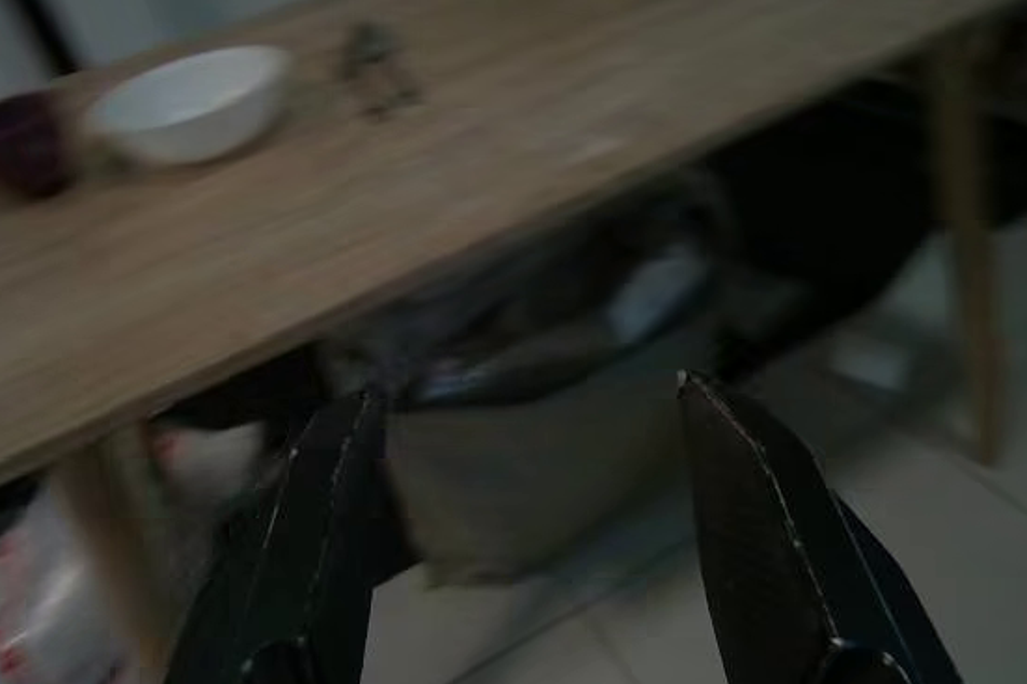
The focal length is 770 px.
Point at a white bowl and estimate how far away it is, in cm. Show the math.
Location: (230, 105)
Edges: (106, 139), (285, 79)
Apparent span = √((285 − 106)² + (139 − 79)²) = 189 px
Real span ≈ 14.1 cm
Distance from the camera = focal length × real span / apparent span = 770 × 14.1 / 189 = 57.4 cm
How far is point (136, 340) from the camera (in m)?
0.446
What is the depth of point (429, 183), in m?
0.512
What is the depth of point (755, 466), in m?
0.085
